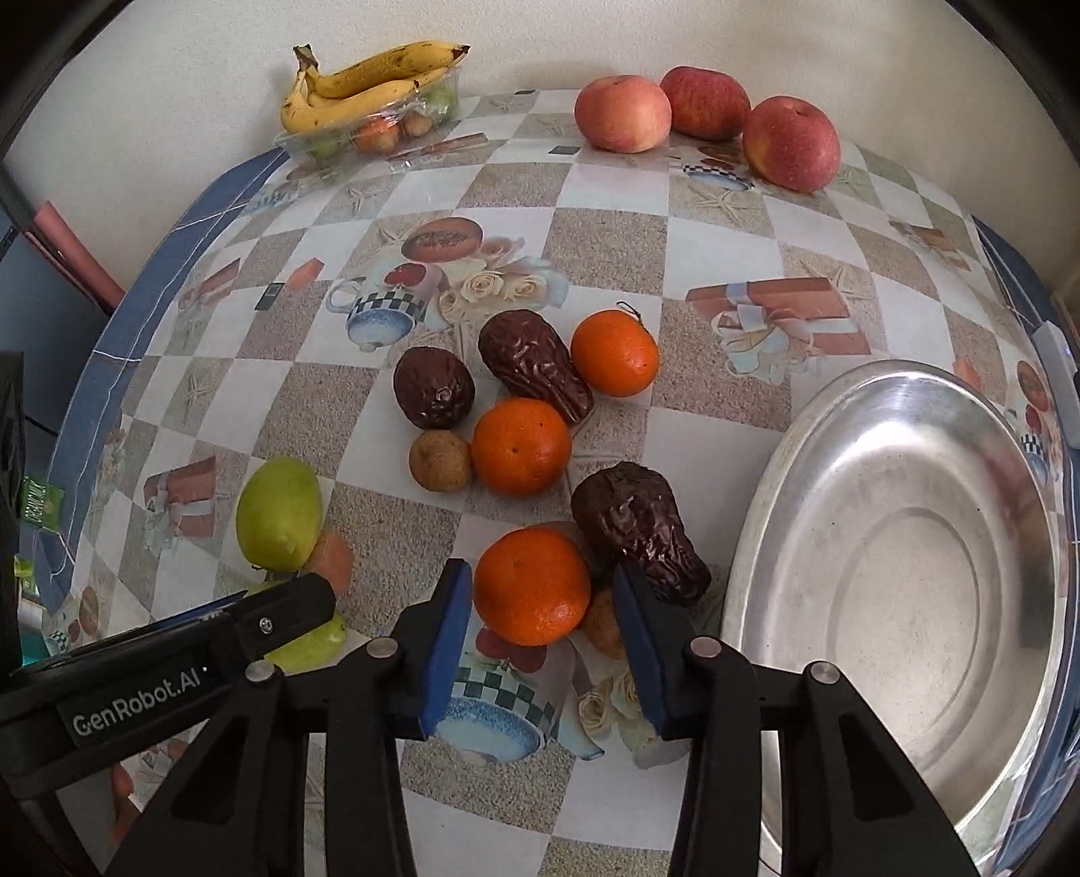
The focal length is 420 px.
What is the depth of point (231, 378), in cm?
20.6
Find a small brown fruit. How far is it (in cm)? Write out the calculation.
Location: (441, 461)
Edges: (441, 430), (441, 492)
Size in pixels = 492 - 430 = 62 px
Real size: about 2.3 cm
Depth = focal length * real size / size in pixels = 420 * 2.3 / 62 = 15.6 cm
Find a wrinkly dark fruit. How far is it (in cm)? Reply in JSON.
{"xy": [638, 530], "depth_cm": 11.7}
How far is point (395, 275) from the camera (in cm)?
20.8
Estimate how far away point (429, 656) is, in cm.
7.7
